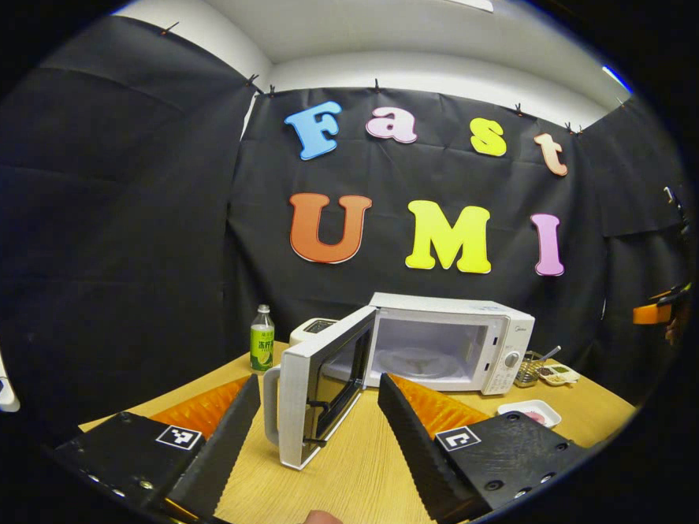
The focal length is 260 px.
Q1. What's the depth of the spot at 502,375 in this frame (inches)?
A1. approximately 18.7 inches

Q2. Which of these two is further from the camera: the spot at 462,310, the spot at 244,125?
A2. the spot at 244,125

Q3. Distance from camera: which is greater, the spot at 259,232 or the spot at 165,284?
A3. the spot at 259,232

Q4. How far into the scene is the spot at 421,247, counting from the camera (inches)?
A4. approximately 37.1 inches

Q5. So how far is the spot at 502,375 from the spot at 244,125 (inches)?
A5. approximately 58.5 inches

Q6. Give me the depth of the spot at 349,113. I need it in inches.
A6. approximately 39.2 inches

